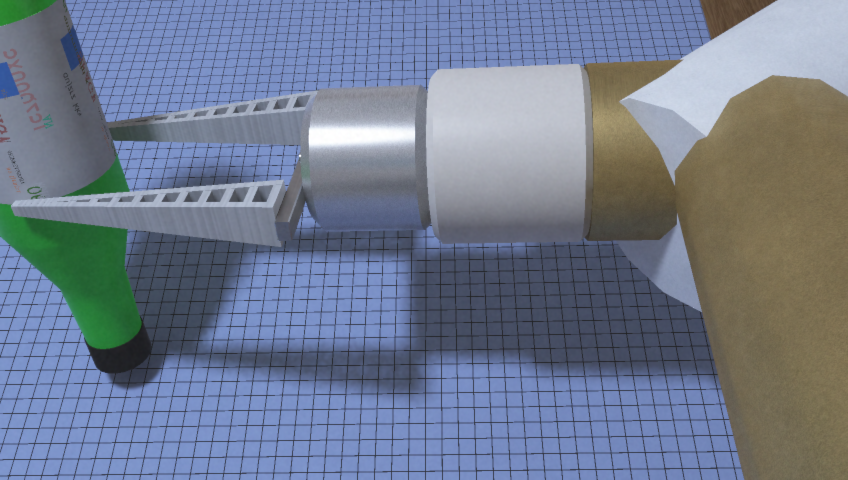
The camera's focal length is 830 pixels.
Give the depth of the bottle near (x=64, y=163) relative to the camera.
Depth: 34.8 centimetres.

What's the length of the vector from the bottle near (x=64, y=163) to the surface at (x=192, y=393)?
Somewhere around 15.1 centimetres.

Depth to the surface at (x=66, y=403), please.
I'd estimate 44.3 centimetres.

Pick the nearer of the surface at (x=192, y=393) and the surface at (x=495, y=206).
The surface at (x=495, y=206), by the look of it.

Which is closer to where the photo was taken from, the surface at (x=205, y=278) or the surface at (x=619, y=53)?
The surface at (x=205, y=278) is closer to the camera.

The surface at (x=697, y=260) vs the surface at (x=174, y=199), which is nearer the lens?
The surface at (x=697, y=260) is the nearer one.

